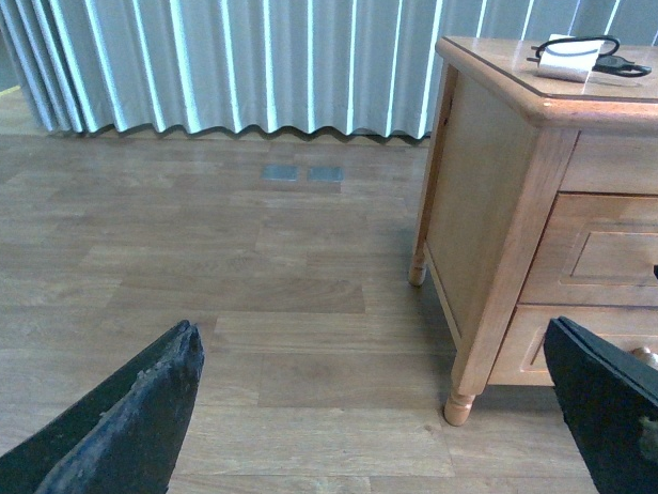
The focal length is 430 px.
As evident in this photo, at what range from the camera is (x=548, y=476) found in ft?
2.050

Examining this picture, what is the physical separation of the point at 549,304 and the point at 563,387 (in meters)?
0.478

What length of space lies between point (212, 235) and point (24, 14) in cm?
126.2

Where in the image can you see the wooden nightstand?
(488, 171)

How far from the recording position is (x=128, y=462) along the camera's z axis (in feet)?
0.228

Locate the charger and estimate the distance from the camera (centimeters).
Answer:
(573, 59), 42.5 centimeters

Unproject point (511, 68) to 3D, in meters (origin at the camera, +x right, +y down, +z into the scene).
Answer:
(0.212, -0.207, 0.494)

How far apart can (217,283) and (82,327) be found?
292 mm

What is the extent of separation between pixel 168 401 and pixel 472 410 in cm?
74.0

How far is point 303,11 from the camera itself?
1.661m

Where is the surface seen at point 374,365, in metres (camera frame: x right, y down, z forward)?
(0.086, 0.223, 0.803)

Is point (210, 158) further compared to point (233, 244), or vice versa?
point (210, 158)

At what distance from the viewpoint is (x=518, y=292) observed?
19.85 inches

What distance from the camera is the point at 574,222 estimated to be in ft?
1.477

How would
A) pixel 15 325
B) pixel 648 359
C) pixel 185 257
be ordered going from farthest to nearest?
pixel 185 257 > pixel 15 325 > pixel 648 359

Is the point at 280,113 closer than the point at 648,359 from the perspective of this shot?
No

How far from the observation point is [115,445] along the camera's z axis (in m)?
0.066

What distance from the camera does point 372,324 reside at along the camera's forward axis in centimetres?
90.0

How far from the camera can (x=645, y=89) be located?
0.415 metres
